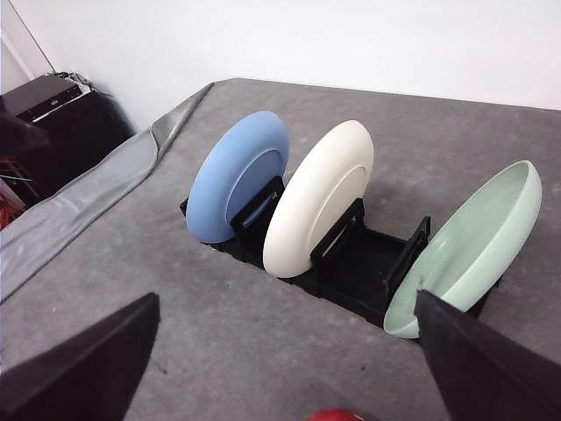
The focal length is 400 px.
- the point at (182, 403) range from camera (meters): 0.43
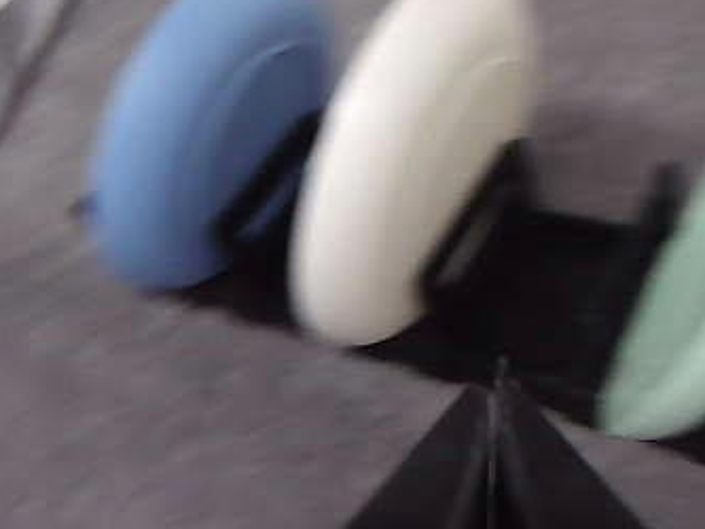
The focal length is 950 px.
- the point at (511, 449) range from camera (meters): 0.11
